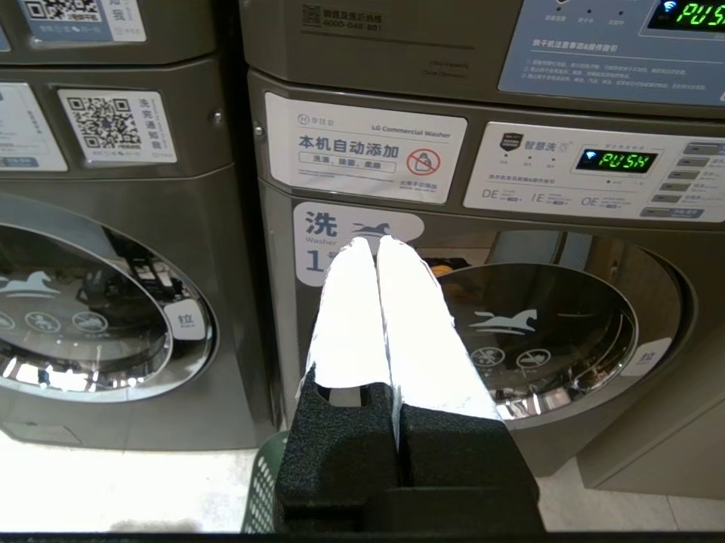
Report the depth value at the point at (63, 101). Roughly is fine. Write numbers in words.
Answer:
Forty-seven centimetres.
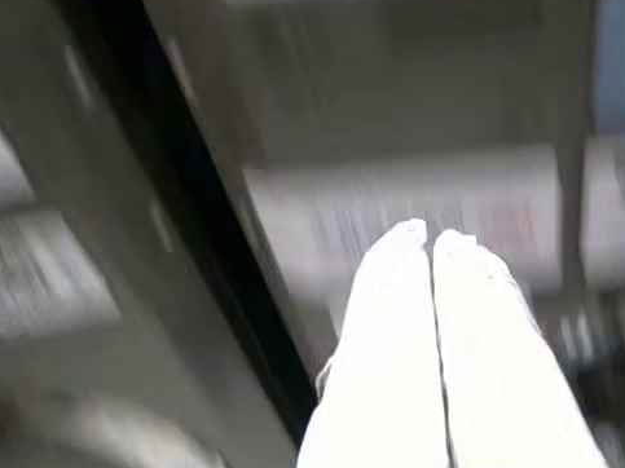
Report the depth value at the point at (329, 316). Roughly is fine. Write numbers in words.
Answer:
Sixty-four centimetres.
